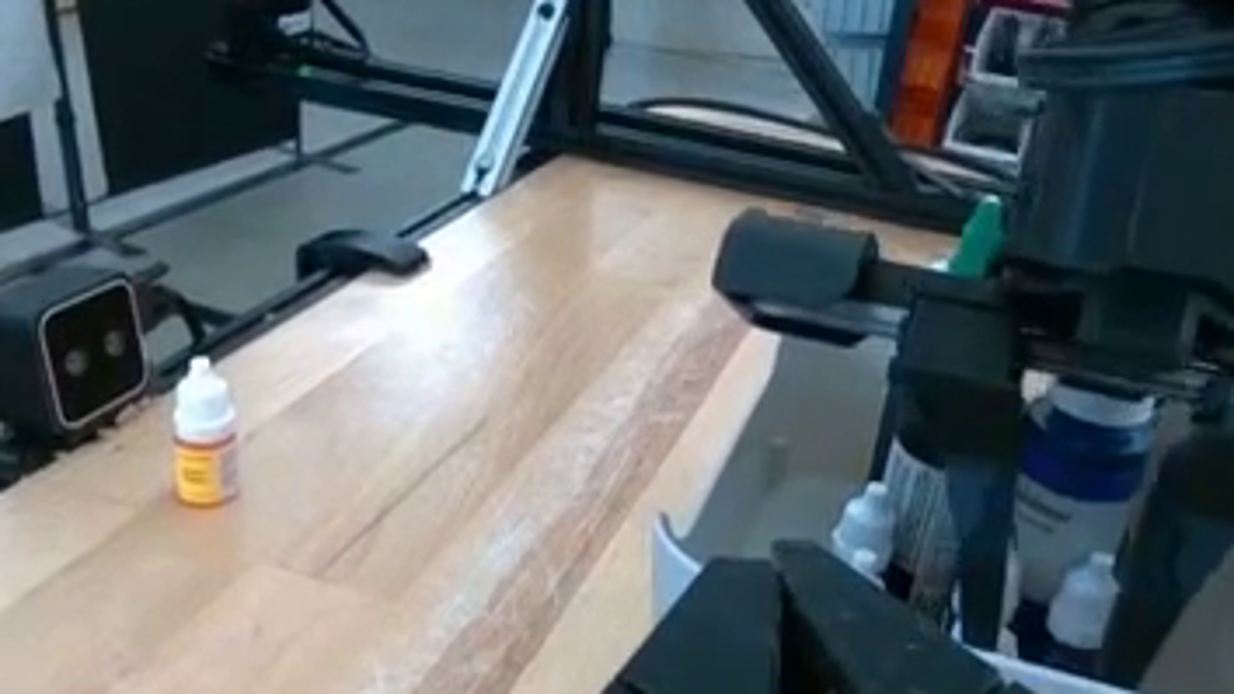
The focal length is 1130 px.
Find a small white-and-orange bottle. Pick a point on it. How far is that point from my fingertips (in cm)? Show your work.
Where the fingertips would meet: pixel (770, 583), depth ≈ 10.9 cm
Small white-and-orange bottle: pixel (203, 395), depth ≈ 35.0 cm
Ahead = object depth - fingertip depth = 35.0 - 10.9 = 24.1 cm
Right of the fingertips ≈ -15.3 cm
Down from the fingertips ≈ -1.7 cm
Total distance = sqrt(ahead^2 + right^2 + down^2) = sqrt(24.1^2 + (-15.3)^2 + (-1.7)^2) = 28.6 cm
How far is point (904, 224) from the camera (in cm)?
70.0
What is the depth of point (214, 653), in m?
0.306
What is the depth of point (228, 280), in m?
2.447
